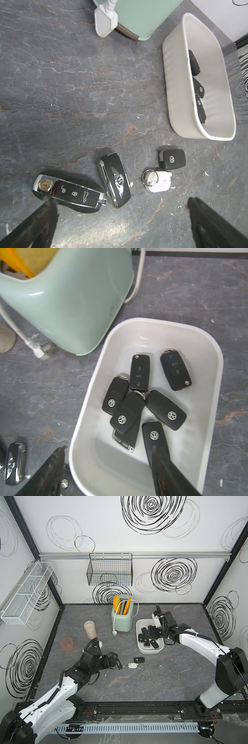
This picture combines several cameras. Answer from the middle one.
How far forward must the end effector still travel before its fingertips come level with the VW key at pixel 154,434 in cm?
about 9.1 centimetres
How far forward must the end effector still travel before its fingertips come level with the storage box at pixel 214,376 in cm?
about 9.8 centimetres
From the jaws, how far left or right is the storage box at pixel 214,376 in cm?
right: 13.8 centimetres
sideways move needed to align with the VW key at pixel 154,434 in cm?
right: 7.2 centimetres
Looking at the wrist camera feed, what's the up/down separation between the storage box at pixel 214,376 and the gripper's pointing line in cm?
up: 0.1 centimetres
